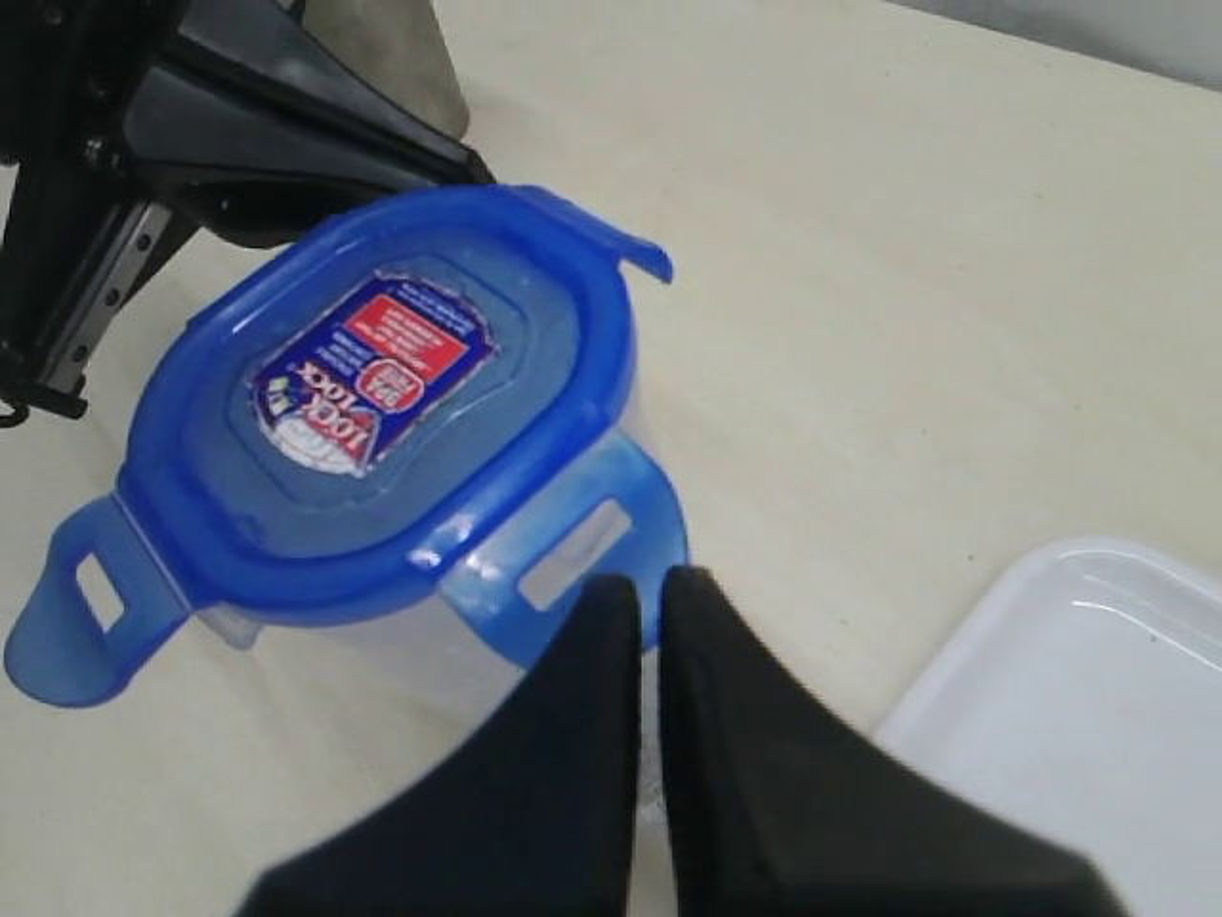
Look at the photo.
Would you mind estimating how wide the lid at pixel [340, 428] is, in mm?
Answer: 94 mm
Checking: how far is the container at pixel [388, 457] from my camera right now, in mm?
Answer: 149 mm
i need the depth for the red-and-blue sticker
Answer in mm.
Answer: 159 mm
